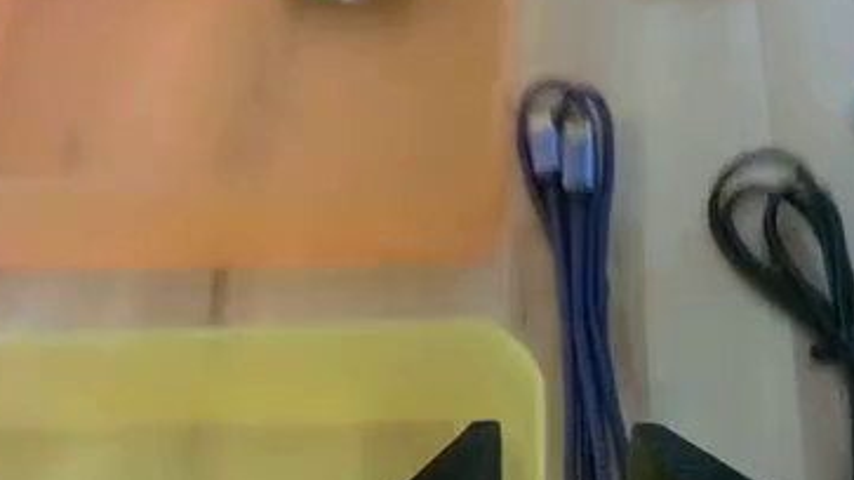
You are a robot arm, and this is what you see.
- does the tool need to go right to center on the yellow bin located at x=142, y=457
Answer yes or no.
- no
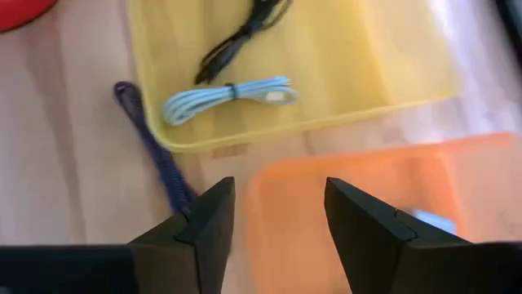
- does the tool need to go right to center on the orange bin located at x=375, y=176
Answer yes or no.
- yes
